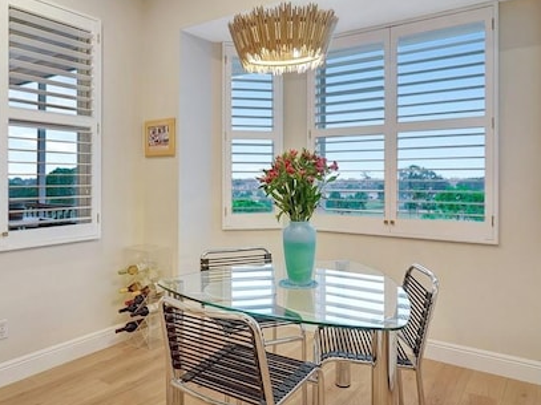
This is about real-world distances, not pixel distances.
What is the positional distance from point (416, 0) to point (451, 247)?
5.50 ft

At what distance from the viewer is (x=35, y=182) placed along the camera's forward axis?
2.92 m

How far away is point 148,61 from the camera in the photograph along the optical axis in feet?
12.0

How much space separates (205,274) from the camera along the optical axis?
7.87 feet

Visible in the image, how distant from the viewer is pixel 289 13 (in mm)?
1923

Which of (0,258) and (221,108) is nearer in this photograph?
(0,258)

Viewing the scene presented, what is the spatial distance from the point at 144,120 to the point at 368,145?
1857mm

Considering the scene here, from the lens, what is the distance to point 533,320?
2.78m

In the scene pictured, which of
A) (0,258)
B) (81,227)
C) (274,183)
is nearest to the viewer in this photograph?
(274,183)

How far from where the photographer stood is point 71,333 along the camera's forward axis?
313cm

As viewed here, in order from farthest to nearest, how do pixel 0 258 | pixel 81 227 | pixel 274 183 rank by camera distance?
pixel 81 227 → pixel 0 258 → pixel 274 183

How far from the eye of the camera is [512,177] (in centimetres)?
291

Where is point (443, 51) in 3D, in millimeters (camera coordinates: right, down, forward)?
(1202, -1049, 3120)

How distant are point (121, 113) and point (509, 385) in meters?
3.41

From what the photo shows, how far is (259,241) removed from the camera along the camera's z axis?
3.81m

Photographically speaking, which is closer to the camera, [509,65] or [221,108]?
[509,65]

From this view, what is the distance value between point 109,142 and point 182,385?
2.33 meters

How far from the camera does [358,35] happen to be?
346cm

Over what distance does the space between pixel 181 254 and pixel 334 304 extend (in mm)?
1937

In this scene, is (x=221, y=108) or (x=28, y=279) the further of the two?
(x=221, y=108)

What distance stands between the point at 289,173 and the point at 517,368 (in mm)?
2084

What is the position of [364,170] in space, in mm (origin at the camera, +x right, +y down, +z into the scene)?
(741, -246, 3460)

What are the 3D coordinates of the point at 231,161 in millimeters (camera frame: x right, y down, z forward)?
(-332, -347, 3750)
